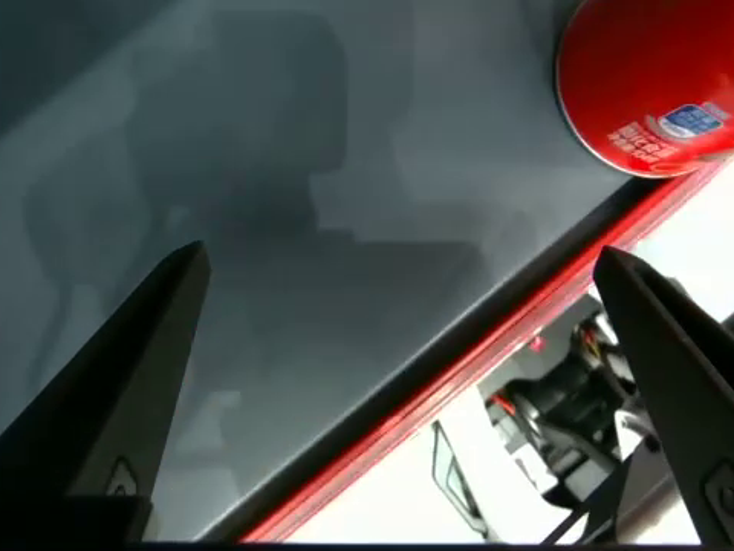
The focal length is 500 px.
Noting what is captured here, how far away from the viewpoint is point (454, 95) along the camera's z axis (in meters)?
0.168

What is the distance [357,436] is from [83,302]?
3.93 inches

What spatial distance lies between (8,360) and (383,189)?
13.4 centimetres

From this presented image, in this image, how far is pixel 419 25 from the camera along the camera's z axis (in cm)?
16.8

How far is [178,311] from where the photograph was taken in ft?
0.342

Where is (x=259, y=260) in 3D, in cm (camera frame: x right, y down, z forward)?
(-3.5, -0.5, 16.5)

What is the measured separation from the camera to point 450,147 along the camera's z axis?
168mm

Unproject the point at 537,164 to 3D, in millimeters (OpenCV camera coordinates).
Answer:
(57, -37, 169)

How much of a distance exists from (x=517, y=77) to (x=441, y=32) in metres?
0.030

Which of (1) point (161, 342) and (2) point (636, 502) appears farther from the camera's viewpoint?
(2) point (636, 502)

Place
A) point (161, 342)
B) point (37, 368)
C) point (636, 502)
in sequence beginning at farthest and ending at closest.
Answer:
1. point (636, 502)
2. point (37, 368)
3. point (161, 342)

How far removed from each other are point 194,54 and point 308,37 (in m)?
0.037

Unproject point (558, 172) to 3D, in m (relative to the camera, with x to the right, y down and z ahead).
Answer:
(0.064, -0.035, 0.169)

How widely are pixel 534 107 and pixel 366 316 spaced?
0.090 m

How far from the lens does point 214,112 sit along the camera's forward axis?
16.5 cm

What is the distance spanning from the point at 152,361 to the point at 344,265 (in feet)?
0.275

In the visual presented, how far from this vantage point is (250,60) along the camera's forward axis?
0.166 metres

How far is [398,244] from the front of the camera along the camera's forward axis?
6.55 inches

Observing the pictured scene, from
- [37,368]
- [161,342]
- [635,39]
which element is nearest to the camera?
[161,342]

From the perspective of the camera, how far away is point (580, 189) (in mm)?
169

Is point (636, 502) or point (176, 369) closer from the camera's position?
point (176, 369)

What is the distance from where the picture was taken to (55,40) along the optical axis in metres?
0.163
